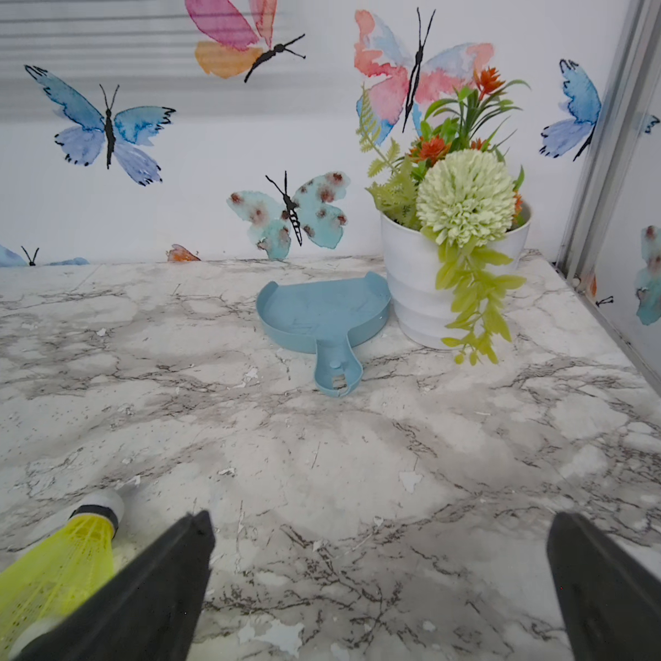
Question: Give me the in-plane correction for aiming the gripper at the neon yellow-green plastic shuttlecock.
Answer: 149 mm left / 84 mm down

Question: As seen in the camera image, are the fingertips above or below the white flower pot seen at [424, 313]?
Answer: below

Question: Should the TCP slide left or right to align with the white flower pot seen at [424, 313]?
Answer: right

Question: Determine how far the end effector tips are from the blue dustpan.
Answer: roughly 294 mm

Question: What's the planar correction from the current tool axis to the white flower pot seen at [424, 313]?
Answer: 44 mm right / 43 mm down

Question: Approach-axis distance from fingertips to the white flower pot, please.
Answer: roughly 228 mm

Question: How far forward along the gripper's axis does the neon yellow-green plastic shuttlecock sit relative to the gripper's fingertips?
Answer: roughly 35 mm

